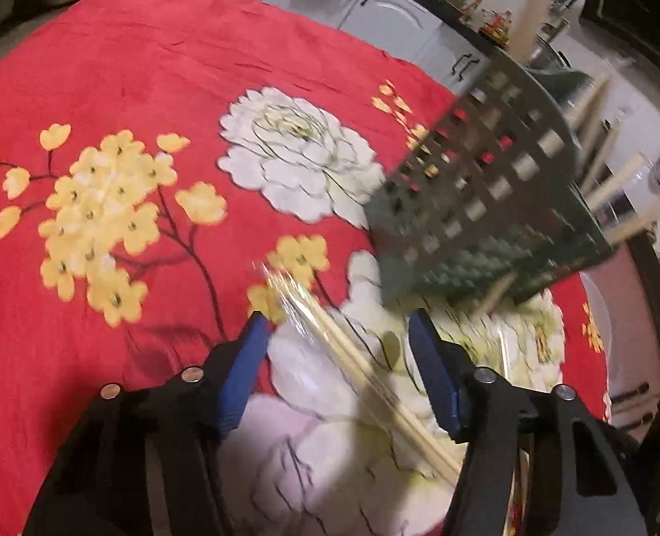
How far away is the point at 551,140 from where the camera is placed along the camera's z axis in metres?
0.07

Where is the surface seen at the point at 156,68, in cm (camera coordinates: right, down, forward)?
(-11.8, -13.1, 13.8)

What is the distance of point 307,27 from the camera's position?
0.942ft

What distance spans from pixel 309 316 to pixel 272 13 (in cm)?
38.0

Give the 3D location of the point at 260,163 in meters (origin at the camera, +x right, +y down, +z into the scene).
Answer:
(-0.037, -0.056, 0.147)

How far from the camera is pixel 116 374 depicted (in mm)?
78

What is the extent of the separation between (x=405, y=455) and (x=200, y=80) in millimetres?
245

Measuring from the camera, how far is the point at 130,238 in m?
0.10

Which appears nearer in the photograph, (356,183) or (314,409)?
(314,409)

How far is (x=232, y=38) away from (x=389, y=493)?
0.34 meters

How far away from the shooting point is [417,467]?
113 millimetres

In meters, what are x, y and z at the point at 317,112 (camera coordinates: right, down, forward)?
(-0.010, -0.111, 0.190)

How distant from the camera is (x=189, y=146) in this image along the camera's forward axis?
12.9 centimetres

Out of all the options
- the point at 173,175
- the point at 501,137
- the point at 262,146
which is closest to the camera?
the point at 501,137

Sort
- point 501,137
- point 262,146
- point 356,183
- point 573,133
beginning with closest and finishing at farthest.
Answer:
1. point 573,133
2. point 501,137
3. point 262,146
4. point 356,183

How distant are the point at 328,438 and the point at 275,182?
0.406 ft

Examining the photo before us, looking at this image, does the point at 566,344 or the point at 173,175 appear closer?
the point at 173,175

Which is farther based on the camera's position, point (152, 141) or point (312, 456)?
point (152, 141)

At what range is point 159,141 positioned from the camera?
122mm

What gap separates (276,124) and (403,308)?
0.13m

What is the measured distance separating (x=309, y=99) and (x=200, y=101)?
0.09 meters

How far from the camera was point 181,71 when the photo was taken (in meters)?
0.15

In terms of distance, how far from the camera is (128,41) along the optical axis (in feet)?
0.44
